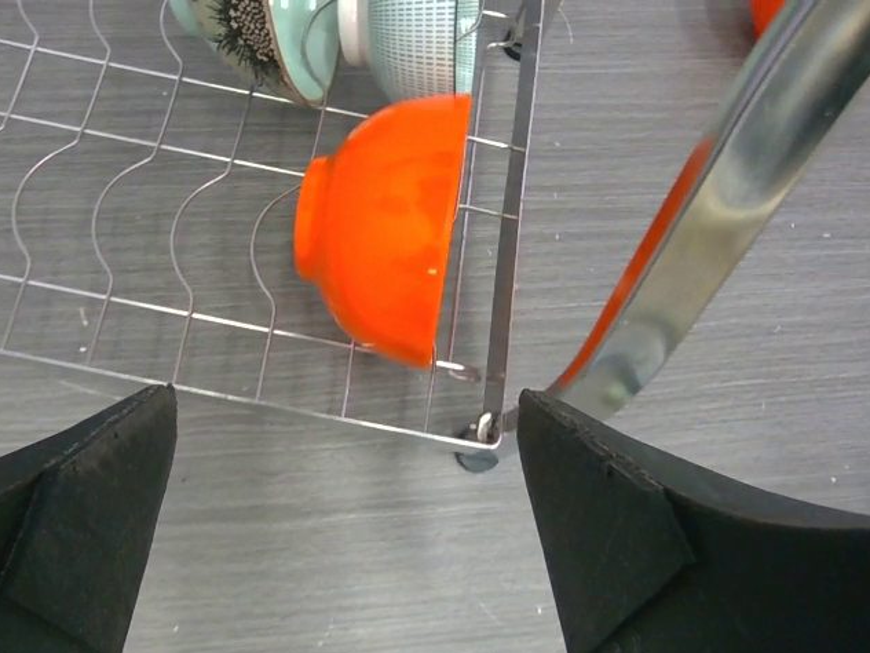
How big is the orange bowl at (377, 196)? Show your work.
Physical size ≈ 9.0 cm
Edge pixels: (357, 340), (392, 105)
Apparent size = √((392 - 357)² + (340 - 105)²) = 238 px
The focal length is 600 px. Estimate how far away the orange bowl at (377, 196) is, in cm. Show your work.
Distance from the camera = focal length × physical size / apparent size = 600 × 9.0 / 238 = 22.7 cm
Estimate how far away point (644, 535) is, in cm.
8.4
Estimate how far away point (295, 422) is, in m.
0.306
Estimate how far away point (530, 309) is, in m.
0.334
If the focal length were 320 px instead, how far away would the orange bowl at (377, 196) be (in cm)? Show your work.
Distance from the camera = focal length × physical size / apparent size = 320 × 9.0 / 238 = 12.1 cm
